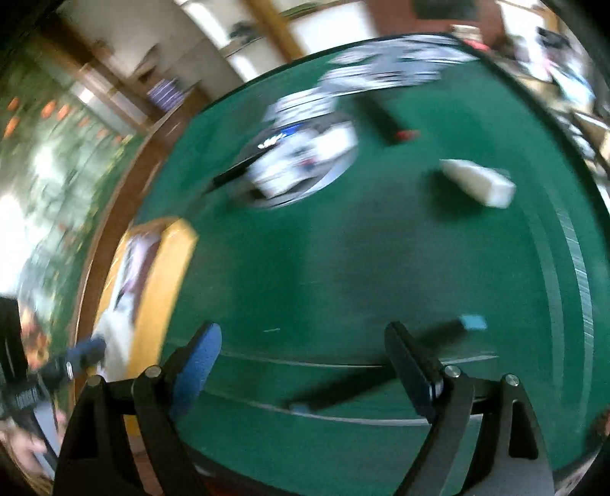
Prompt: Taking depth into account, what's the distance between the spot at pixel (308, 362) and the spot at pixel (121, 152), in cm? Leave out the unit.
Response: 147.0

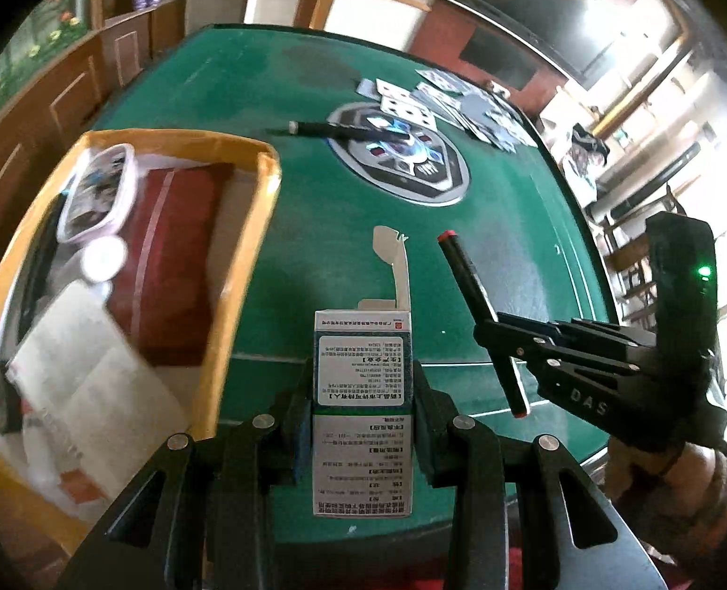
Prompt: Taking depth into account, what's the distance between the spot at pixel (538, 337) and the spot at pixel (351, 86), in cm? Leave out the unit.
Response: 42.0

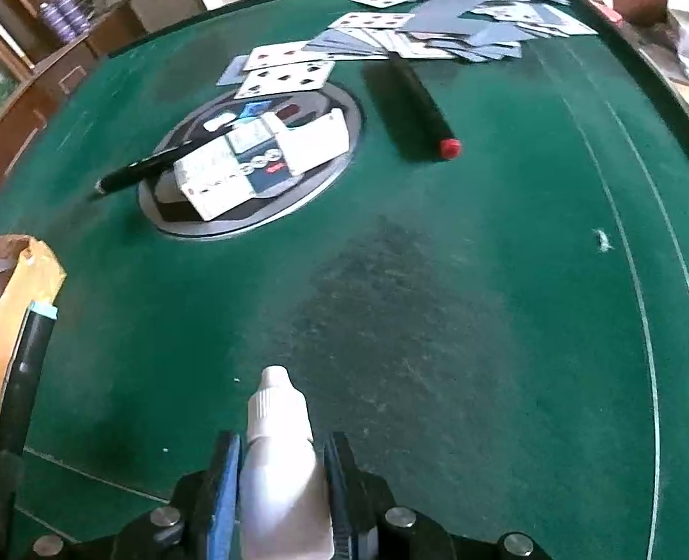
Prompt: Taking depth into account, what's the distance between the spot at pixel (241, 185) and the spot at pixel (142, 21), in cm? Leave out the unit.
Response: 175.9

